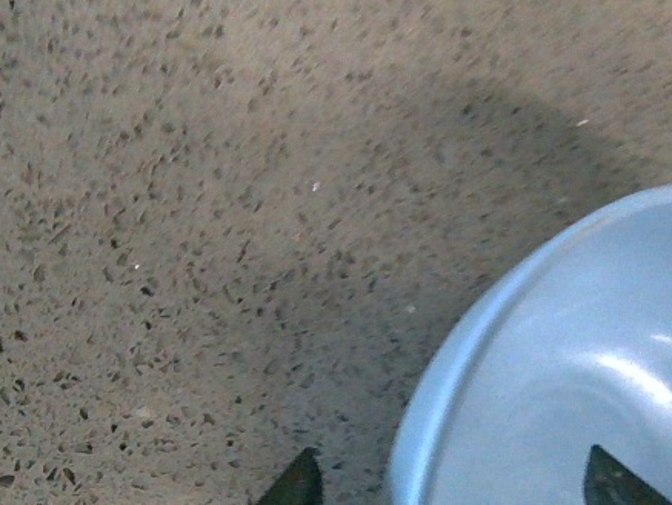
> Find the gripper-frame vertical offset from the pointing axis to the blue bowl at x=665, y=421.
down by 3.3 cm
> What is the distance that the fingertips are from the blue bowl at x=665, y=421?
approximately 9.2 cm
